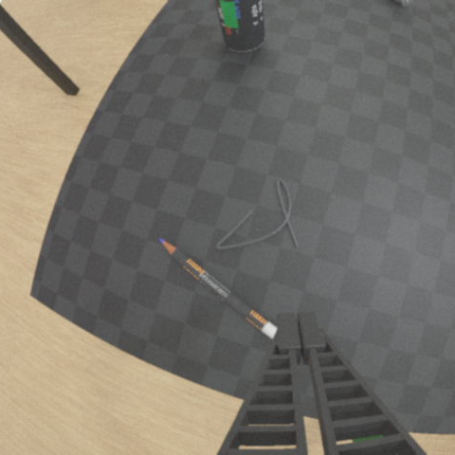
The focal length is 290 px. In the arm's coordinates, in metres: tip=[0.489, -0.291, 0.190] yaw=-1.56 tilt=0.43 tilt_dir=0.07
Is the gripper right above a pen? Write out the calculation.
Pen: at (221, 290)
Spot straight below the gripper: (287, 298)
Gap right in the picture: about -0.060 m
Gap up in the picture: about 0.009 m
Picture right, in the arm's axes = (cos(yaw), sin(yaw)) = (cos(-1.56), sin(-1.56)) = (0.011, -1.000)
Picture up, in the arm's axes = (-sin(yaw), cos(yaw)) = (1.000, 0.011)
Move = gap right * picture right + gap up * picture up = -0.060 * (0.011, -1.000) + 0.009 * (1.000, 0.011) = (0.008, 0.060) m
Target = tip + move = (0.489, -0.291) + (0.008, 0.060) = (0.497, -0.231) m
Distance to move = sqrt(0.008^2 + 0.060^2) = 0.061 m
Lined up (within 0.02 m)? 0.061 >= 0.02, so no
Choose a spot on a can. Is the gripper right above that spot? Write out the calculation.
Can: at (242, 24)
Spot straight below the gripper: (287, 298)
Gap right in the picture: about -0.036 m
Gap up in the picture: about 0.288 m
Picture right, in the arm's axes = (cos(yaw), sin(yaw)) = (cos(-1.56), sin(-1.56)) = (0.011, -1.000)
Picture up, in the arm's axes = (-sin(yaw), cos(yaw)) = (1.000, 0.011)
Move = gap right * picture right + gap up * picture up = -0.036 * (0.011, -1.000) + 0.288 * (1.000, 0.011) = (0.288, 0.039) m
Target = tip + move = (0.489, -0.291) + (0.288, 0.039) = (0.777, -0.252) m
Distance to move = sqrt(0.288^2 + 0.039^2) = 0.291 m
Lined up (within 0.02 m)? 0.291 >= 0.02, so no
